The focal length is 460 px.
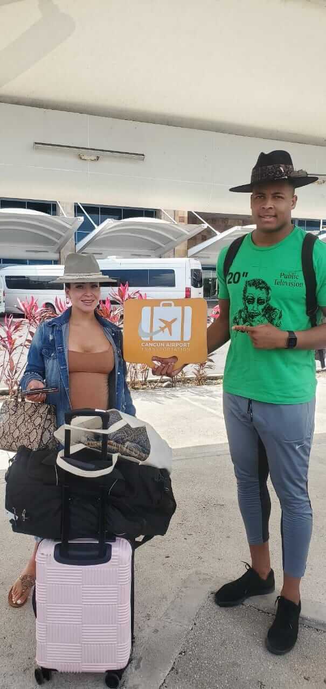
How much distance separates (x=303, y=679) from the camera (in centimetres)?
161

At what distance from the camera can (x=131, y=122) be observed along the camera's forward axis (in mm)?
3486

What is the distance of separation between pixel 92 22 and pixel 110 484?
7.98 feet

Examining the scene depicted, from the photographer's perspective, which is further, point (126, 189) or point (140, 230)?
point (140, 230)

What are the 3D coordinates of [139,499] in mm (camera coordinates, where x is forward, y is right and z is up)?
(1563, -79, -525)

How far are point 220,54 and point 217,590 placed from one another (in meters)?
2.99

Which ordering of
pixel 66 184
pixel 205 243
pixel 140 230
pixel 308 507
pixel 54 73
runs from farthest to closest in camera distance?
1. pixel 205 243
2. pixel 140 230
3. pixel 66 184
4. pixel 54 73
5. pixel 308 507

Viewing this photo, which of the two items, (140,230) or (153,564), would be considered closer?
(153,564)

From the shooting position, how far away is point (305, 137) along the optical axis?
12.9 feet

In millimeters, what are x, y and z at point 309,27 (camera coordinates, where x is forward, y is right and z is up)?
(2559, 810, 1758)

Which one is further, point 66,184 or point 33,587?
point 66,184

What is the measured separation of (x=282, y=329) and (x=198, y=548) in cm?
146

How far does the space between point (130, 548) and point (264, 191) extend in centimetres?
135

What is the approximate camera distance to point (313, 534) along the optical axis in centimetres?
267

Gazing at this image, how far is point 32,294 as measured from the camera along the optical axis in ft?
61.8

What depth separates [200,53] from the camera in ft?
9.19

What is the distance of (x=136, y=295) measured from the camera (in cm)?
768

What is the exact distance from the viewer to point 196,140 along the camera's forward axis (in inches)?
146

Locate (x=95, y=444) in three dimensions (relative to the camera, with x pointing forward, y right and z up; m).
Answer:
(1.62, -0.24, -0.35)

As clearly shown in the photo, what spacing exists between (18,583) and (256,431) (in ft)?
4.27

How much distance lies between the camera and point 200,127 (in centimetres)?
371

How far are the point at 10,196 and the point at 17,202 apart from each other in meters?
19.6

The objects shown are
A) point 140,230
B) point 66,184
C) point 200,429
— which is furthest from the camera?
point 140,230
